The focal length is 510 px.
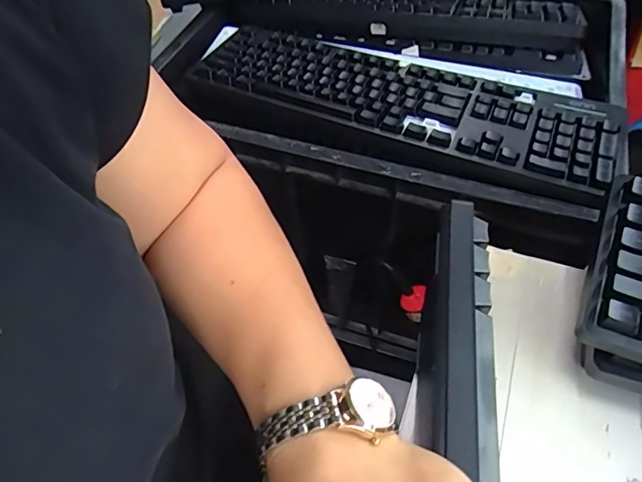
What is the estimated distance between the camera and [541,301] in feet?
1.418

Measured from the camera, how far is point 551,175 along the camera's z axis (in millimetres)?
454

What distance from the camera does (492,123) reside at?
1.641ft

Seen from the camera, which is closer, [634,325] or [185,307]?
[185,307]

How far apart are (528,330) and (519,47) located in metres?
0.368

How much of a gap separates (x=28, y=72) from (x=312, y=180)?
39.4 cm

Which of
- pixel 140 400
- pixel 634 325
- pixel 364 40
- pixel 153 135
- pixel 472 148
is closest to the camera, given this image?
pixel 140 400

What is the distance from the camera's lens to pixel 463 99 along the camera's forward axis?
0.525m

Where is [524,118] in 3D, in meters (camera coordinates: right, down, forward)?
(0.201, -0.121, 0.503)

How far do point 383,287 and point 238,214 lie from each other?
314 millimetres

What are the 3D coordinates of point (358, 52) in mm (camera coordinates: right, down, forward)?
(44, -219, 592)

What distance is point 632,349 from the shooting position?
322 mm

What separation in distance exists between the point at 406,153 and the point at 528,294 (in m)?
0.171

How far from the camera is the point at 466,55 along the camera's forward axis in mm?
628

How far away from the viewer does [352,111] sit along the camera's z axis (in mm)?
515

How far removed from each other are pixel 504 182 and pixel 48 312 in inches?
15.96

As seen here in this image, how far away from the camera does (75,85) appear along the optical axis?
0.198m

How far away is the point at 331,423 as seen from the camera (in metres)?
0.210

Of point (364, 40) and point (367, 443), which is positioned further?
point (364, 40)

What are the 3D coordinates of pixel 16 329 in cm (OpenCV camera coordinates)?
(-9.5, 2.8, 15.8)

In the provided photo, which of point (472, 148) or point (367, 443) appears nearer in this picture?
point (367, 443)

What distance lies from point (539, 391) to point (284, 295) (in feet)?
0.781

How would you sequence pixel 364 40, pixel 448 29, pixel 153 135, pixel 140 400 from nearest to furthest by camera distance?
1. pixel 140 400
2. pixel 153 135
3. pixel 448 29
4. pixel 364 40
